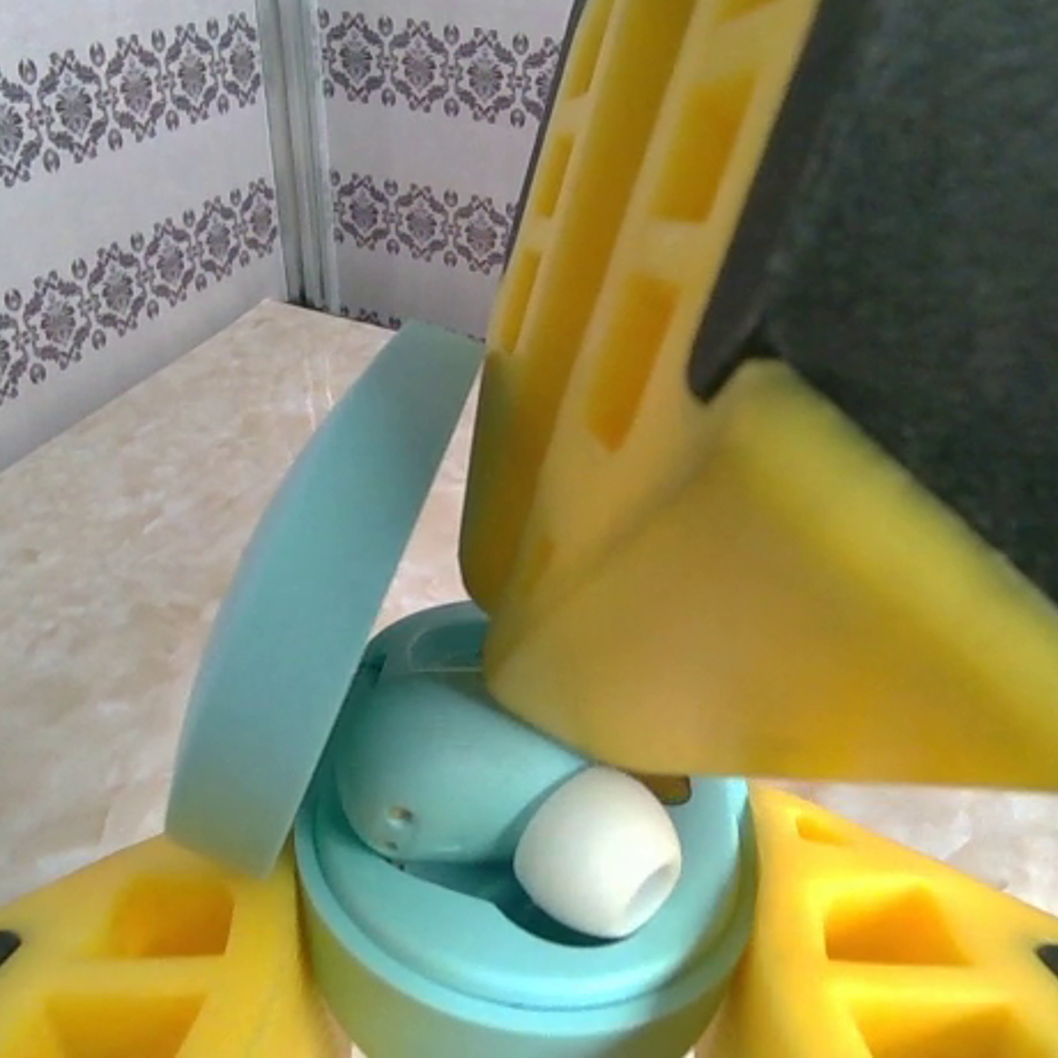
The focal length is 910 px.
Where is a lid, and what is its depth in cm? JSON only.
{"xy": [320, 557], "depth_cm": 5.4}
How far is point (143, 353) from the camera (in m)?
0.731
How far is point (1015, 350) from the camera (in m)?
0.035
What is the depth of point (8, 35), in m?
0.552
